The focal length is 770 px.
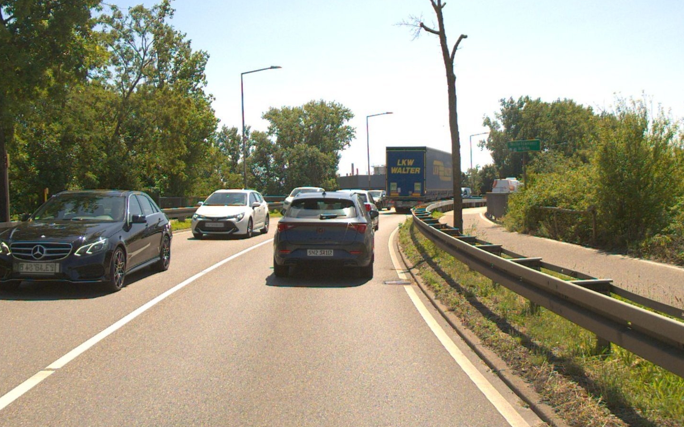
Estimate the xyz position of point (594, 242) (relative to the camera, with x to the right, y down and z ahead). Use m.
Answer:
(5.34, 0.58, 16.46)

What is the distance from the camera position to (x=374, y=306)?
9.94m

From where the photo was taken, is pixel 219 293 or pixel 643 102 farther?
pixel 643 102

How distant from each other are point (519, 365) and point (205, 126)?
112 ft

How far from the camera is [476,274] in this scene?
37.5 feet

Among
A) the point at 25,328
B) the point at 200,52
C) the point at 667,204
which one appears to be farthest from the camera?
the point at 200,52

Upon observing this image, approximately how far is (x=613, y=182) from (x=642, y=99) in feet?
5.40

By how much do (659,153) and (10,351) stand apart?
12.5 m

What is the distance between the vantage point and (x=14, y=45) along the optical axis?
17.9 meters

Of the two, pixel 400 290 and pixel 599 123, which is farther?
pixel 599 123

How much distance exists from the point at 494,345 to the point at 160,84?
34.9 meters

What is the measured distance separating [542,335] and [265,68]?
41.8 meters

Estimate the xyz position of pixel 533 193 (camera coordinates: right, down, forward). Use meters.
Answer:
(5.22, -0.54, 21.18)

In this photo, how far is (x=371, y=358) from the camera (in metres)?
7.04

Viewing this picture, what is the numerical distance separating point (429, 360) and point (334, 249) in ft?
17.9

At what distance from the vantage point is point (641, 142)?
15.5 metres

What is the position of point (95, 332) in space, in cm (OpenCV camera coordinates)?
(-261, 121, 811)

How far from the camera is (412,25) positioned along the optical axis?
17301mm

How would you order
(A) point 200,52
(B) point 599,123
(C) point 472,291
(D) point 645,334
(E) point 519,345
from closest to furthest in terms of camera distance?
(D) point 645,334 < (E) point 519,345 < (C) point 472,291 < (B) point 599,123 < (A) point 200,52

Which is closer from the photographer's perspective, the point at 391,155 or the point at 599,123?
the point at 599,123

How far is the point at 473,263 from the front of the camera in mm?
10351

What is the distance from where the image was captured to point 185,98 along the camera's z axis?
3292cm

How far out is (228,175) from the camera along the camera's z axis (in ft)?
155
